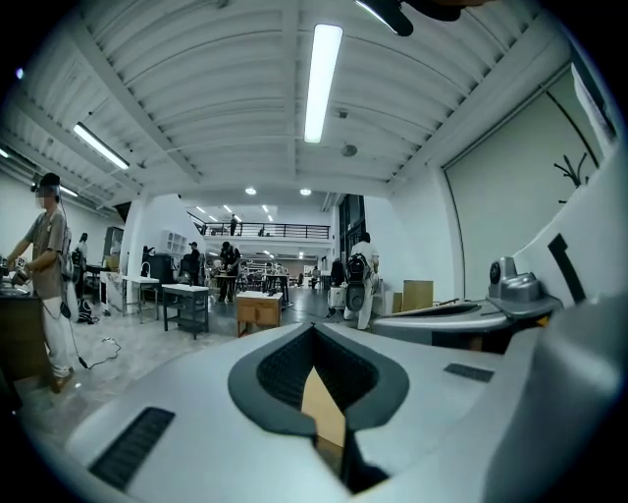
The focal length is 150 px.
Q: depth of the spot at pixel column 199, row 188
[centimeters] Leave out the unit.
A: 238.8
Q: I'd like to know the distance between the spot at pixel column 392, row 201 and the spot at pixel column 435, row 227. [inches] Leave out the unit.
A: 48.6
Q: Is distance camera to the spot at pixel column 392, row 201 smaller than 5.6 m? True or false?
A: True.
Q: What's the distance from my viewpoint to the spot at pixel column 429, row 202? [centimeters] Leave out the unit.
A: 181.1
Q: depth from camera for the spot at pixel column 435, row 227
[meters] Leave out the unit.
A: 1.728
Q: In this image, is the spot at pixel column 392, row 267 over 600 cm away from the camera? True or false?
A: False.
